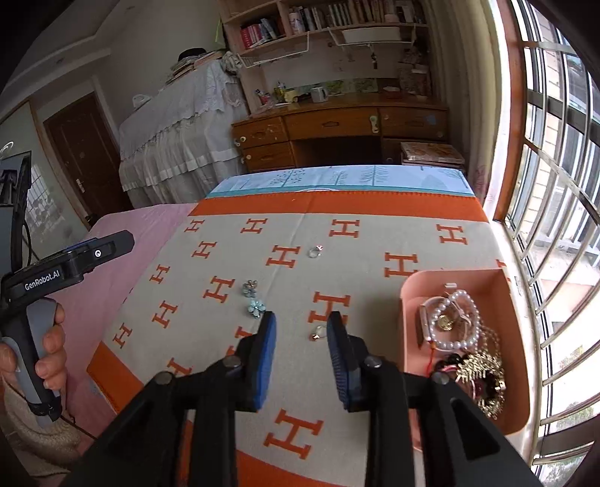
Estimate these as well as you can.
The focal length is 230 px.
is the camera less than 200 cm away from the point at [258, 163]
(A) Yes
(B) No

(A) Yes

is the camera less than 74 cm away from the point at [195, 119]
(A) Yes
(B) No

(B) No

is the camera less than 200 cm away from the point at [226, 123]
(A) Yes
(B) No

(A) Yes

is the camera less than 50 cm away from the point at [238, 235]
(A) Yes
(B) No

(A) Yes

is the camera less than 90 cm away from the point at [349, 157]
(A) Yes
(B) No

(B) No

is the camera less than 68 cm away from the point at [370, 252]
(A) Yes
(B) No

(A) Yes

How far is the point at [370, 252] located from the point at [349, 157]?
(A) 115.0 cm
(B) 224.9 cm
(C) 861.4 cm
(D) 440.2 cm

(A) 115.0 cm

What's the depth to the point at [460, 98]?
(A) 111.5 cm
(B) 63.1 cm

(B) 63.1 cm

